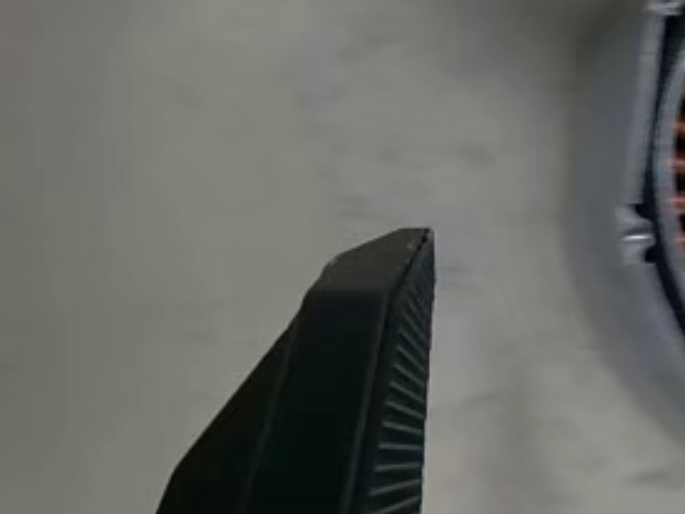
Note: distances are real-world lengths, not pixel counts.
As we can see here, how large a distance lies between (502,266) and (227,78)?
0.049 meters

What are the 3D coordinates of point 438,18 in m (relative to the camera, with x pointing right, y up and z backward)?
(0.015, 0.036, -0.147)

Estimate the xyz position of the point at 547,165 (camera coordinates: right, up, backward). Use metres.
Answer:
(0.032, 0.014, -0.151)

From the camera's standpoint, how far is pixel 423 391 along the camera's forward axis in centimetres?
8.8

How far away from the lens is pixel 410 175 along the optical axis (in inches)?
5.74

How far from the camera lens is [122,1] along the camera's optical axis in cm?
13.7

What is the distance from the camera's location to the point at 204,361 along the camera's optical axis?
0.455 ft

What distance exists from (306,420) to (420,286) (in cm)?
2.6

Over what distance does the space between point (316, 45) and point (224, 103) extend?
0.052 ft

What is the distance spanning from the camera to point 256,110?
14.1 centimetres

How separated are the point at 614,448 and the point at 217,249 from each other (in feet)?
0.223

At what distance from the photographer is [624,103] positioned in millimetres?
131

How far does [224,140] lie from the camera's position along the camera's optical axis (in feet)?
0.458

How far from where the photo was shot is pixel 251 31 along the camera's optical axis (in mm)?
141

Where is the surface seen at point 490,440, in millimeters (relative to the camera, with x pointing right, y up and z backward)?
(22, -27, -147)

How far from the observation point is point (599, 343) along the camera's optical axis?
0.499 feet

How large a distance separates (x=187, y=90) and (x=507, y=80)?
4.8cm
